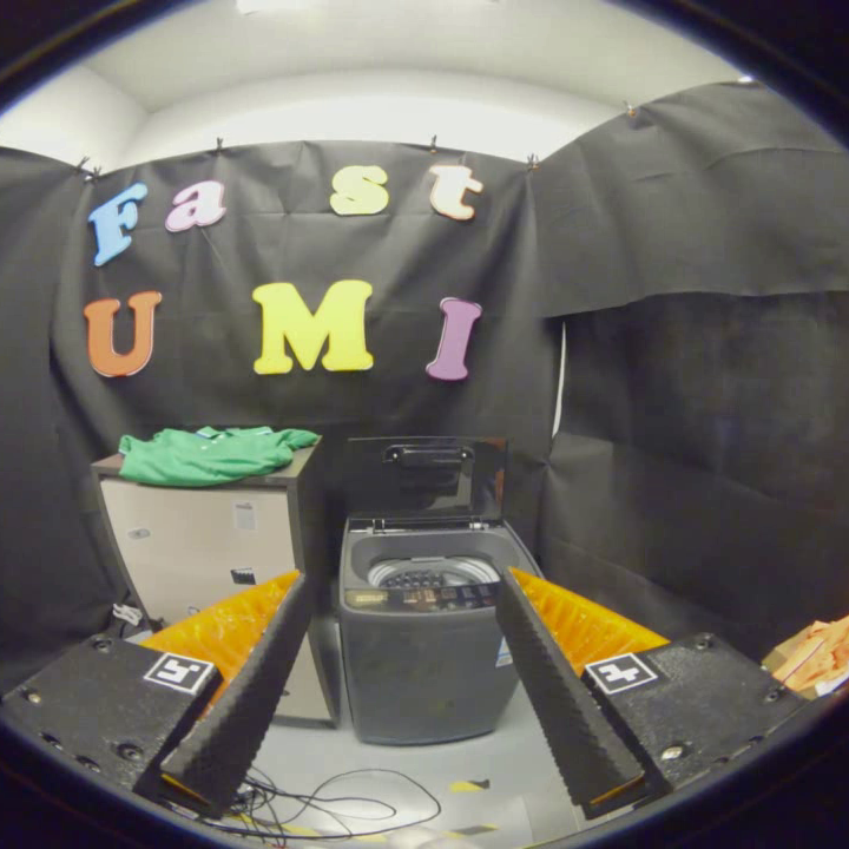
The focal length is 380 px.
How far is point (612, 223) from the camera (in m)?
0.74
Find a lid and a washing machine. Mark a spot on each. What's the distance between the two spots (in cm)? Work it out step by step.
Lid: pixel (418, 479), depth ≈ 83.5 cm
Washing machine: pixel (433, 546), depth ≈ 81.9 cm
Difference across the image ≈ 17.9 cm
Depth difference = 83.5 − 81.9 = 1.6 cm
Straight-line distance = √(difference across the image² + depth difference²) = √(17.9² + 1.6²) = 18.0 cm
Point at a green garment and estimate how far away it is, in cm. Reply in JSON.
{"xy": [203, 458], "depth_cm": 55.5}
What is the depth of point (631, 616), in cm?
86.5
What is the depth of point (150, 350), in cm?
98.0
